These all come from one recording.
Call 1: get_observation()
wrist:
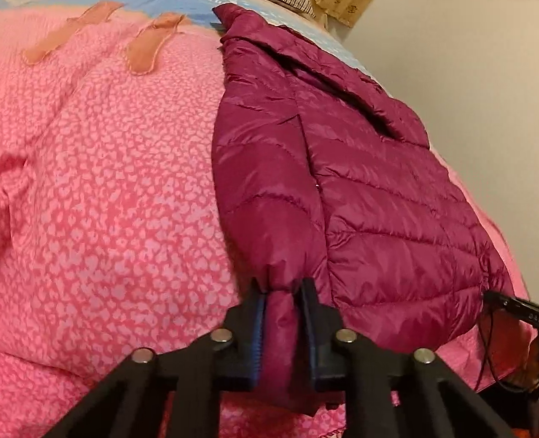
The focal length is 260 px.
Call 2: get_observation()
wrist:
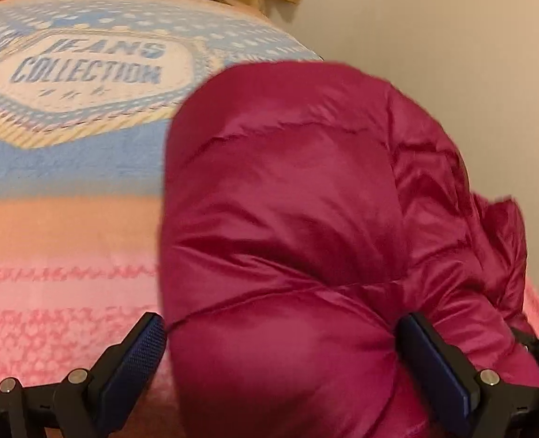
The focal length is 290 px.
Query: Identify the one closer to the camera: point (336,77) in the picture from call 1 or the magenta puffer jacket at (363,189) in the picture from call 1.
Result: the magenta puffer jacket at (363,189) in the picture from call 1
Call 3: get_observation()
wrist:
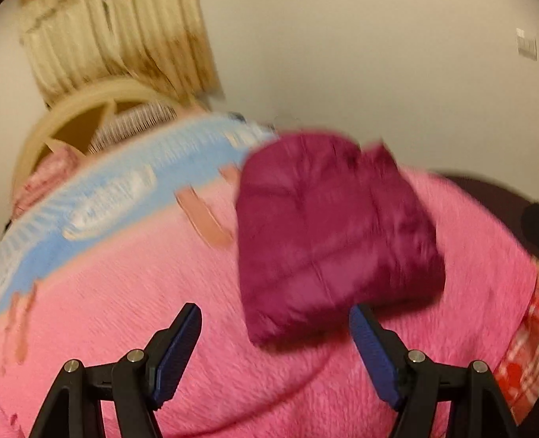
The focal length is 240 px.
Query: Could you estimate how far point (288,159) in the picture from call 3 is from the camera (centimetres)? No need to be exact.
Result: 31 cm
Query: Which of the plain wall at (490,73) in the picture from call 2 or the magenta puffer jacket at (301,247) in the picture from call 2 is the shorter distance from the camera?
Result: the magenta puffer jacket
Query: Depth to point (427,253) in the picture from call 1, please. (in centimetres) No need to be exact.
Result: 17 cm
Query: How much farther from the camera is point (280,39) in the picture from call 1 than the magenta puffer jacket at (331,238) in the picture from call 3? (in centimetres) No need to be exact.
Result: 8 cm
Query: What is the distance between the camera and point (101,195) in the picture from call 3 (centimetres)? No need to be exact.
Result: 62 cm
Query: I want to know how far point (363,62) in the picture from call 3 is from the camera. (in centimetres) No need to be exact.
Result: 98 cm
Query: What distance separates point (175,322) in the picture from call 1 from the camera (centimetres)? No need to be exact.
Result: 9 cm
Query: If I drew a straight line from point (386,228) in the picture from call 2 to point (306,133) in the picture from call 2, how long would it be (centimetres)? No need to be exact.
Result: 5 cm
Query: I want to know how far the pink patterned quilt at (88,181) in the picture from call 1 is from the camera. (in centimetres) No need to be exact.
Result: 10 cm
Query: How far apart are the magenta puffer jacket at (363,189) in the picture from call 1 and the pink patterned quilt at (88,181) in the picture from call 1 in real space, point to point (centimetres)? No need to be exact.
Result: 17 cm
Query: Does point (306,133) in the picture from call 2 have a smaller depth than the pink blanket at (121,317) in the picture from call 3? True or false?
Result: true
